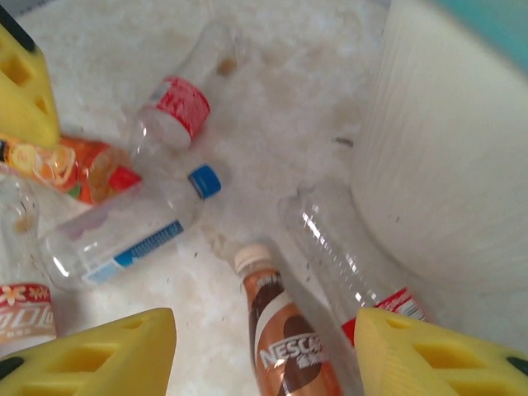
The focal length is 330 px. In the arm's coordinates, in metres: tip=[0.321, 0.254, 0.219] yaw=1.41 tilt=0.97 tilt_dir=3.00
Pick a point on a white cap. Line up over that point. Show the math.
White cap: at (256, 252)
Where the gripper would land: (271, 361)
Gap right in the picture ~ -0.011 m
Gap up in the picture ~ 0.088 m
Picture right, in the arm's axes = (cos(yaw), sin(yaw)) = (cos(1.41), sin(1.41)) = (0.160, 0.987)
Picture up, in the arm's axes = (-sin(yaw), cos(yaw)) = (-0.987, 0.160)
Move = gap right * picture right + gap up * picture up = -0.011 * (0.160, 0.987) + 0.088 * (-0.987, 0.160) = (-0.089, 0.003) m
Target = tip + move = (0.321, 0.254) + (-0.089, 0.003) = (0.232, 0.257) m
Length of the move = sqrt((-0.089)**2 + 0.003**2) = 0.089 m
Lined up already (within 0.02 m)? 0.089 >= 0.02, so no
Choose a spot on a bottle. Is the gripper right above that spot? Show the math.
Bottle: at (96, 245)
Where the gripper would land: (271, 361)
Gap right in the picture ~ -0.146 m
Gap up in the picture ~ 0.089 m
Picture right, in the arm's axes = (cos(yaw), sin(yaw)) = (cos(1.41), sin(1.41)) = (0.160, 0.987)
Picture up, in the arm's axes = (-sin(yaw), cos(yaw)) = (-0.987, 0.160)
Move = gap right * picture right + gap up * picture up = -0.146 * (0.160, 0.987) + 0.089 * (-0.987, 0.160) = (-0.111, -0.130) m
Target = tip + move = (0.321, 0.254) + (-0.111, -0.130) = (0.210, 0.124) m
Length of the move = sqrt((-0.111)**2 + (-0.130)**2) = 0.171 m
Lined up (within 0.02 m)? 0.171 >= 0.02, so no
